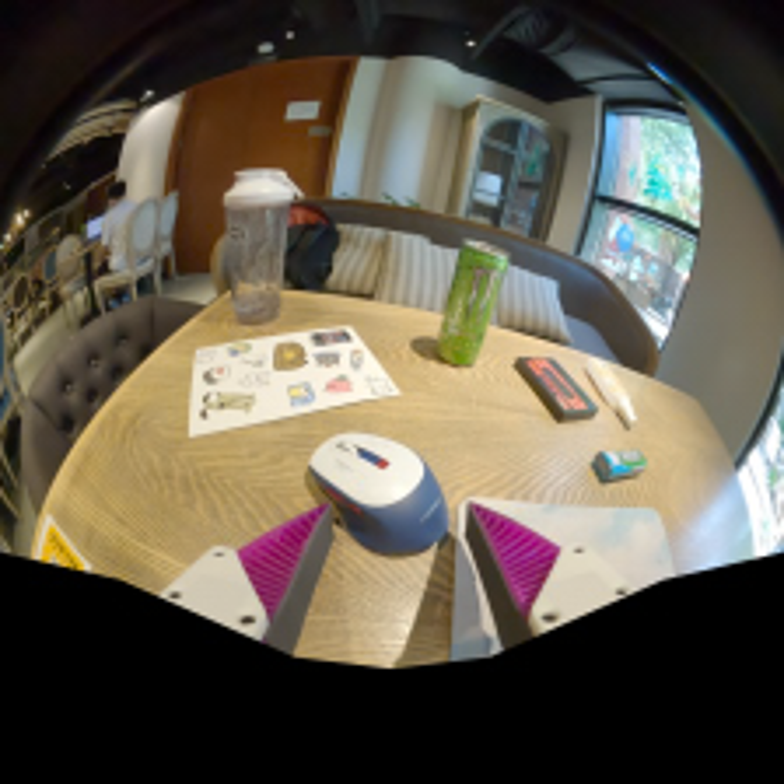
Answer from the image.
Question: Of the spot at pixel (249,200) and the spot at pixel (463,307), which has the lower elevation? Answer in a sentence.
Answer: The spot at pixel (463,307) is lower.

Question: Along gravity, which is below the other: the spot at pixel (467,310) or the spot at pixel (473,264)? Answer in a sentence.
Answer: It's the spot at pixel (467,310).

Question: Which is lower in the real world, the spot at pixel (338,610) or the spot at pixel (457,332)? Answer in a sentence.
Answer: It's the spot at pixel (338,610).

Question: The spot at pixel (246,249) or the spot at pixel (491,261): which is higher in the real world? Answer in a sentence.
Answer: It's the spot at pixel (491,261).

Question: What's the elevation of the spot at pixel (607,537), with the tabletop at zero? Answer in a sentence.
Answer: Its height is 0.0 centimeters.

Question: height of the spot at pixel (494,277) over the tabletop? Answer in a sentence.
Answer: Its height is 12.3 centimeters.

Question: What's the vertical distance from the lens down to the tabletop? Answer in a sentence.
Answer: It's 20.3 centimeters up.

